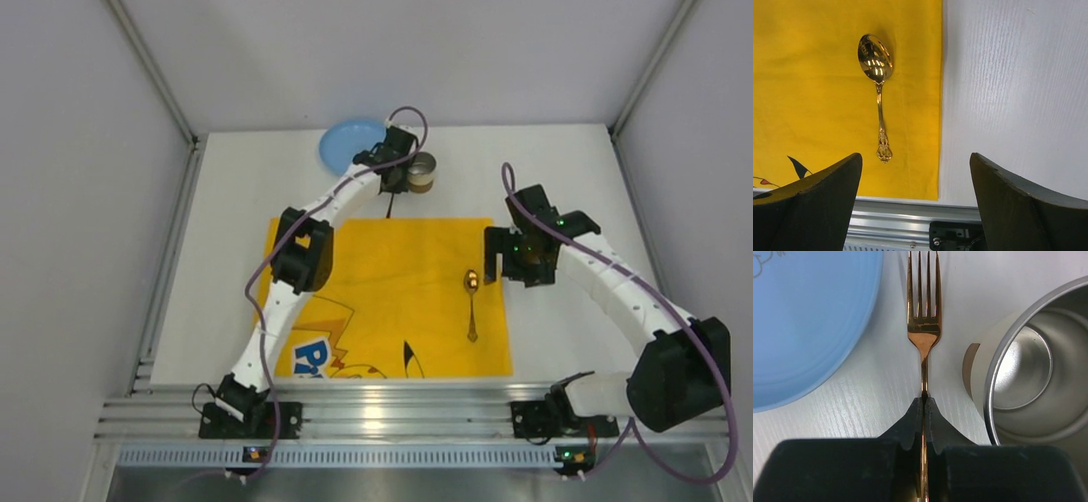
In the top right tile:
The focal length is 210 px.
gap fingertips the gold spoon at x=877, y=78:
11 cm
